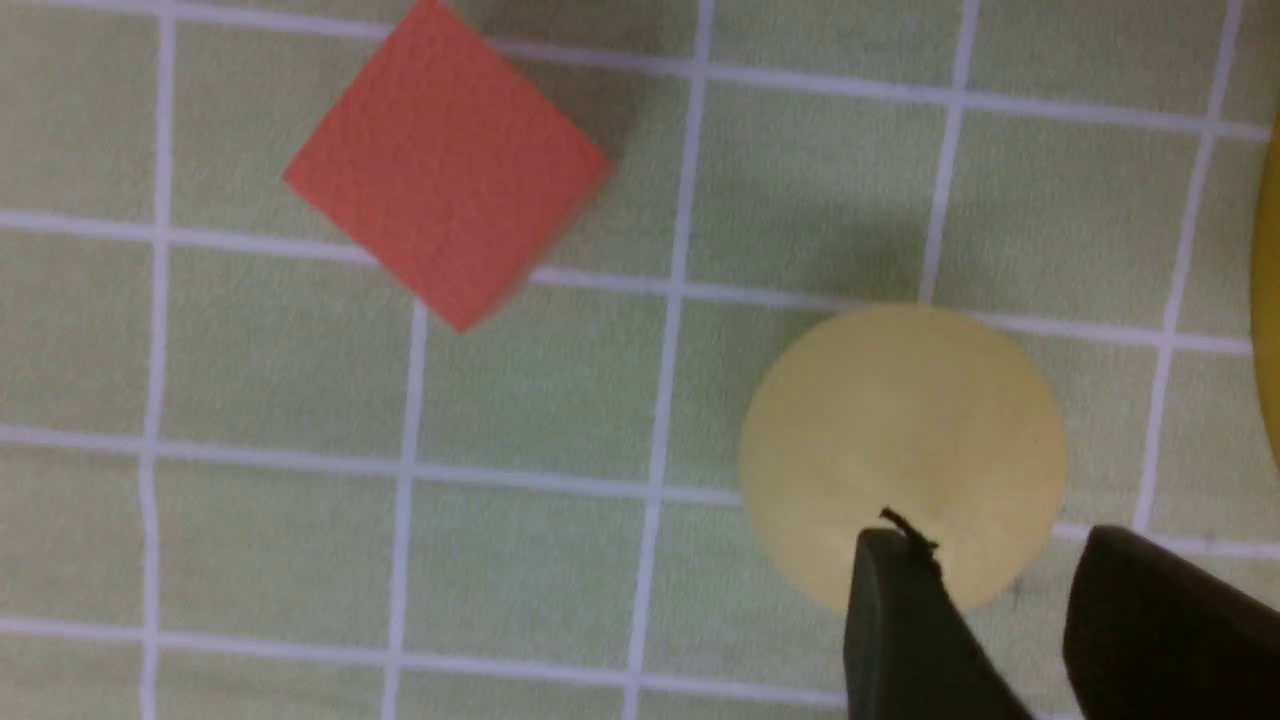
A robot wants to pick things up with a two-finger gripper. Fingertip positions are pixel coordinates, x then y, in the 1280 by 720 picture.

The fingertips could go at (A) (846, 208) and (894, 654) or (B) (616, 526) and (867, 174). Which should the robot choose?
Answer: A

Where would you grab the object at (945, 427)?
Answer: [[745, 611], [996, 269]]

